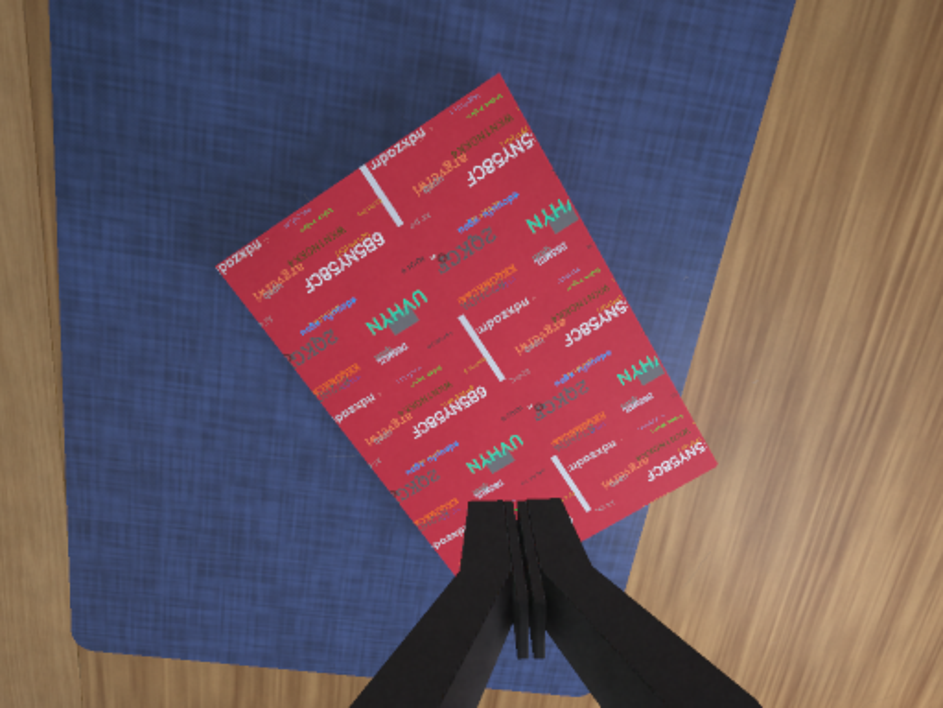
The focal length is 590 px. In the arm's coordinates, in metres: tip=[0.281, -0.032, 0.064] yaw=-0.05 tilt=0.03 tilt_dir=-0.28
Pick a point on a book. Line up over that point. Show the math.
Book: at (472, 330)
Spot straight below the gripper: (483, 364)
Offset right in the picture ~ -0.004 m
Offset up in the picture ~ 0.015 m
Picture right, in the arm's axes = (cos(yaw), sin(yaw)) = (cos(-0.05), sin(-0.05)) = (0.999, -0.050)
Picture up, in the arm's axes = (-sin(yaw), cos(yaw)) = (0.050, 0.999)
Move = offset right * picture right + offset up * picture up = -0.004 * (0.999, -0.050) + 0.015 * (0.050, 0.999) = (-0.003, 0.015) m
Target = tip + move = (0.281, -0.032) + (-0.003, 0.015) = (0.278, -0.017) m
Distance to move = sqrt((-0.003)**2 + 0.015**2) = 0.015 m
Lined up already (within 0.02 m)? 0.015 < 0.02, so yes
